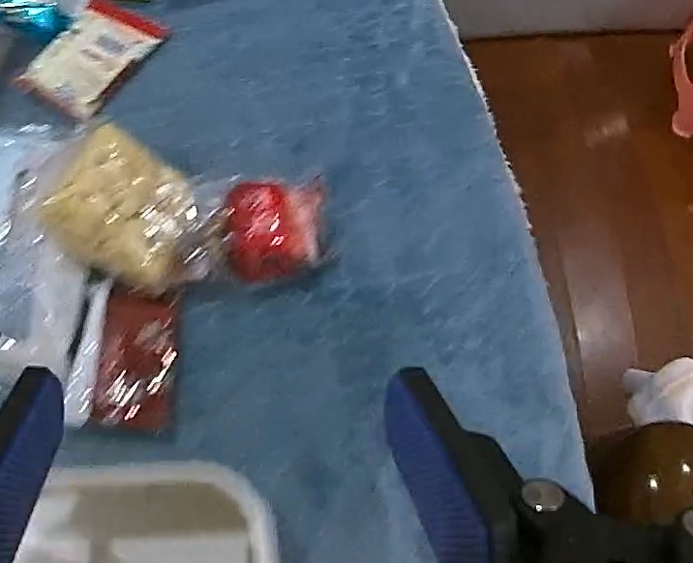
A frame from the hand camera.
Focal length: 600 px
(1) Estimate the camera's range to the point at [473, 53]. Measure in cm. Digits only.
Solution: 113.4
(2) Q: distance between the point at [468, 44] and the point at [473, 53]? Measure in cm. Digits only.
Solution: 2.4
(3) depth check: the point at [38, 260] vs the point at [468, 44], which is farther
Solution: point at [468, 44]
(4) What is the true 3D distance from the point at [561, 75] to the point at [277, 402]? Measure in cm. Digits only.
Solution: 107.9
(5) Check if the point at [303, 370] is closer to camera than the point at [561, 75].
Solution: Yes
